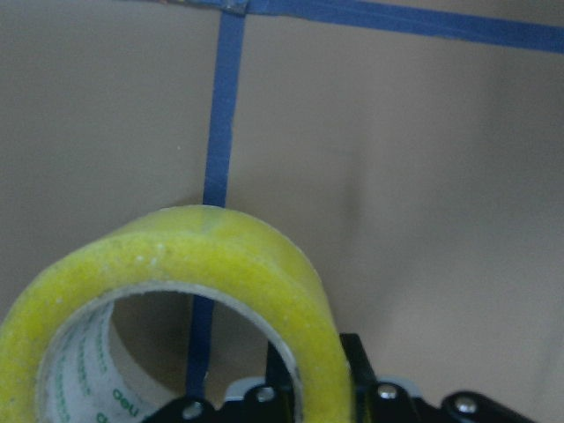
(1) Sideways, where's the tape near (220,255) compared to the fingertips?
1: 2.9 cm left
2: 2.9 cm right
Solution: 1: 2.9 cm left
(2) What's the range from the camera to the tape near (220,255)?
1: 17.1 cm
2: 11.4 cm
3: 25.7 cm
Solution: 2: 11.4 cm
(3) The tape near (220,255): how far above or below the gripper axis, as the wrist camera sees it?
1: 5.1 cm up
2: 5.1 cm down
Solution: 1: 5.1 cm up
